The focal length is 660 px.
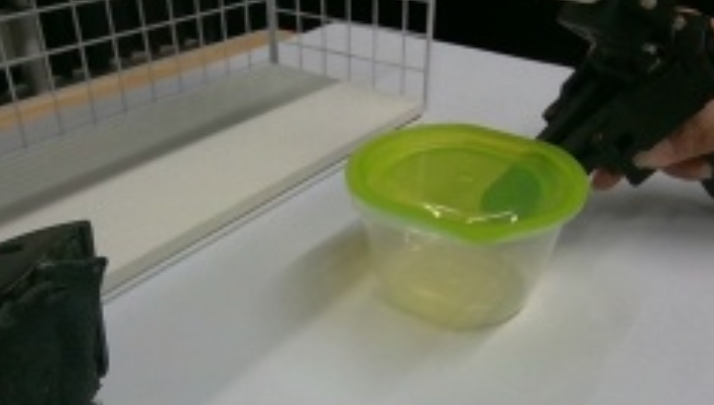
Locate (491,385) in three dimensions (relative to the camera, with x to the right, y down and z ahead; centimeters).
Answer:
(5.5, 7.5, 26.4)

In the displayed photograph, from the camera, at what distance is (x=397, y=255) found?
28.7 cm

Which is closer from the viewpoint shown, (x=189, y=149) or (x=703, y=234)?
(x=703, y=234)

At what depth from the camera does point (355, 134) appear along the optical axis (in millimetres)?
449

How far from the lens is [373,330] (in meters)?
0.29

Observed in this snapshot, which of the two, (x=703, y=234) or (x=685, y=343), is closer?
(x=685, y=343)

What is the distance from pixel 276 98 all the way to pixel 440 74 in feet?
0.57

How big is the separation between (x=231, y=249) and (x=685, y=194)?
284 millimetres

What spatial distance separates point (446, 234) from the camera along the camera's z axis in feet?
0.85

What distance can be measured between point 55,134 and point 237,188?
15.3cm

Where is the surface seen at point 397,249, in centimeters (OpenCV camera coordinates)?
(1.8, 2.0, 28.4)

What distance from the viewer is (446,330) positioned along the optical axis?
0.964 ft

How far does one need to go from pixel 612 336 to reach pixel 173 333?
19.5cm

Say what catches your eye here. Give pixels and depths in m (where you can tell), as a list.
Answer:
- clear plastic tub (458, 264)
- yellow-green translucent lid (464, 176): 0.331 m

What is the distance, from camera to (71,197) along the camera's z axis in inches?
14.20

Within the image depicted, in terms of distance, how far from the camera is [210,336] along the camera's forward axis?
11.27 inches

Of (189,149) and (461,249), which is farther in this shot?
(189,149)

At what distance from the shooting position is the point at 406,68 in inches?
23.78
